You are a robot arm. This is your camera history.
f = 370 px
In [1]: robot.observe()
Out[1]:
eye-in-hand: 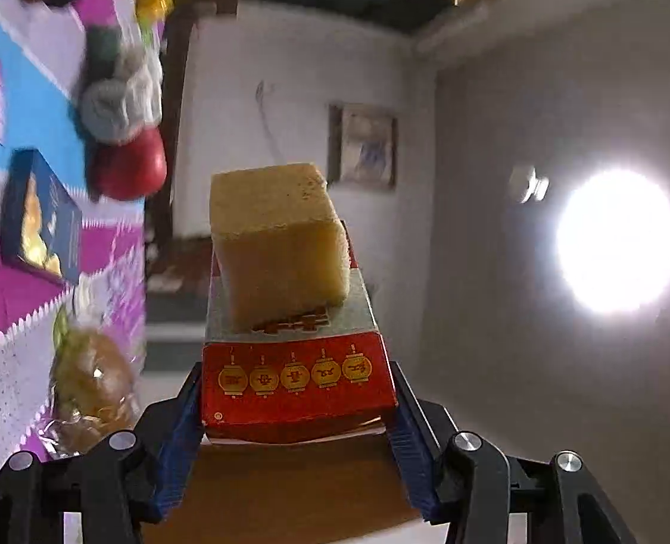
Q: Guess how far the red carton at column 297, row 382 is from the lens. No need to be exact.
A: 98 mm.
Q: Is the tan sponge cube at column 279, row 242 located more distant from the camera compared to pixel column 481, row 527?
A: Yes.
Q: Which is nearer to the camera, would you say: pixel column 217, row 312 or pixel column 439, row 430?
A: Pixel column 439, row 430.
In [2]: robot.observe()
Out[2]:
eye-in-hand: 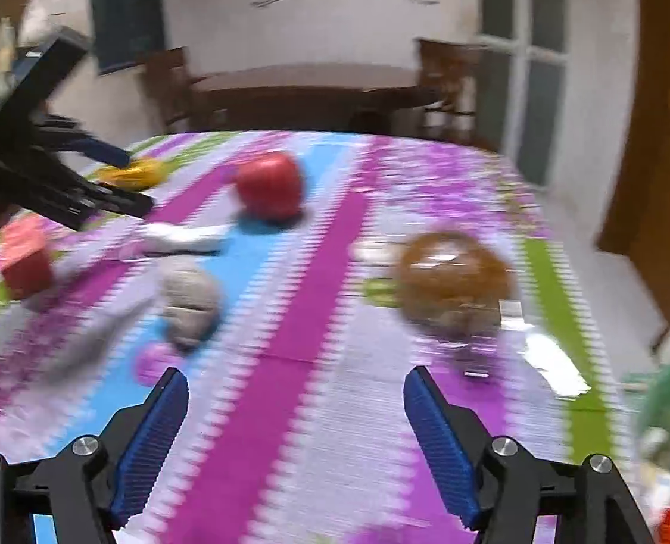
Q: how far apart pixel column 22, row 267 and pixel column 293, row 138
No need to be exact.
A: 466 mm.
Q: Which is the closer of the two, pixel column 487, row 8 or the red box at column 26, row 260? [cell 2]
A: The red box at column 26, row 260.
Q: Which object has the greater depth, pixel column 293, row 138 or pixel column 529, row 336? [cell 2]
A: Pixel column 293, row 138.
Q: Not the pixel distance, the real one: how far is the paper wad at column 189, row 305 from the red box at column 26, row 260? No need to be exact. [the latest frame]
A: 166 mm.
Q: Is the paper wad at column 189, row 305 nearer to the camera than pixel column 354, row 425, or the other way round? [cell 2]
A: Pixel column 354, row 425.
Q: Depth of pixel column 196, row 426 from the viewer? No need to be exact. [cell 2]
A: 148 mm.
